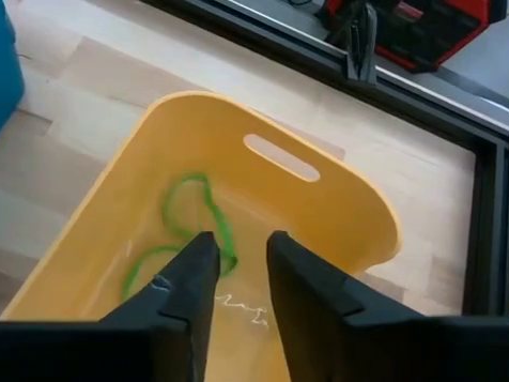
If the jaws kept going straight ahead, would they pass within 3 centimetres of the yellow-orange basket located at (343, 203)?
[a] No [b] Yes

[a] No

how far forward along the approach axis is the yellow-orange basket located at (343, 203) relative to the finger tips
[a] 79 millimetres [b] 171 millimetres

[a] 79 millimetres

